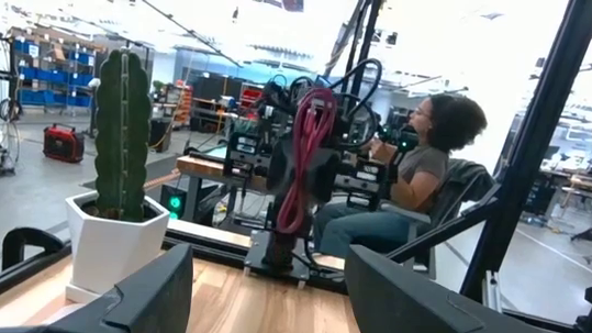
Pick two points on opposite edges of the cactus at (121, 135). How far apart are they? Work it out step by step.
Physical size ≈ 6.6 cm
Opposite edges: (97, 135), (147, 136)
Size in the image = √((147 − 97)² + (136 − 135)²) = 50 px
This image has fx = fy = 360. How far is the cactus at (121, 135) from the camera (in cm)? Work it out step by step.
Depth = focal length × physical size ÷ size in the image = 360 × 6.6 ÷ 50 = 47.5 cm
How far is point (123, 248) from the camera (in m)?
0.483
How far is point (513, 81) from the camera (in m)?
4.043
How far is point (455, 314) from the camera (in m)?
0.065
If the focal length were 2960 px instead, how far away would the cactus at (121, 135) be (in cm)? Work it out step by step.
Depth = focal length × physical size ÷ size in the image = 2960 × 6.6 ÷ 50 = 390.7 cm
